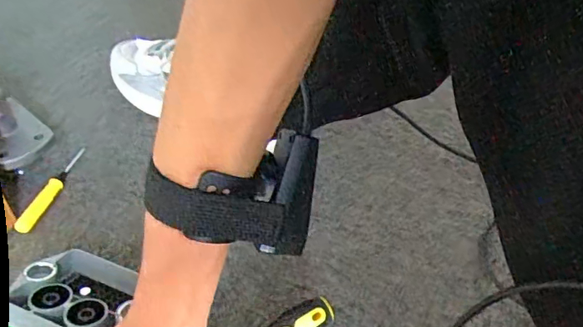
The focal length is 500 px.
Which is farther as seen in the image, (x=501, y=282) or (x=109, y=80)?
(x=109, y=80)

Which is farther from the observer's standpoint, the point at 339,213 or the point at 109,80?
the point at 109,80

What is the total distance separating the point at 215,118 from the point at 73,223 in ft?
1.265

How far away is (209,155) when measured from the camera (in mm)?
224

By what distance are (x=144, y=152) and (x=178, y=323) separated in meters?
0.395

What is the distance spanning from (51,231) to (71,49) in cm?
38.2

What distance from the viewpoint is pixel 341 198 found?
570 mm

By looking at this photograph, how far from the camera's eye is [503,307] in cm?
46.7

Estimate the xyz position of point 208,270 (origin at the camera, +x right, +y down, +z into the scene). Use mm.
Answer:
(-42, 54, 248)

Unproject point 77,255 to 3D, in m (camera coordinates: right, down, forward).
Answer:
(-0.185, 0.080, 0.431)

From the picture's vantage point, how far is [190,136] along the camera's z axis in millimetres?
218

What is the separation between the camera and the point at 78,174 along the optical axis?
583 mm

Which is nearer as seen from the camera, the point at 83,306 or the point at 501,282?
the point at 83,306

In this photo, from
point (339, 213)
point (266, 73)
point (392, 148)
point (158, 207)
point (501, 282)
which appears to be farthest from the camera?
point (392, 148)

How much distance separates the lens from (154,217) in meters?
0.240

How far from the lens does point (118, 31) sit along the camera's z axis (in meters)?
0.842

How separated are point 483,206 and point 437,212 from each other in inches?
2.22

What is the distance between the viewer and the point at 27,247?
512 mm

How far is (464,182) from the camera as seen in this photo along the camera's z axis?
594 mm

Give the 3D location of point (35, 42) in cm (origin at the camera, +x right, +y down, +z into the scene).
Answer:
(-40.1, -18.9, 78.2)

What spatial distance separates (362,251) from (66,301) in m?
0.281

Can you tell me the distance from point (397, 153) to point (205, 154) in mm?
443

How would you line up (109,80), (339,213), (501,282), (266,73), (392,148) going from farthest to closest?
(109,80), (392,148), (339,213), (501,282), (266,73)
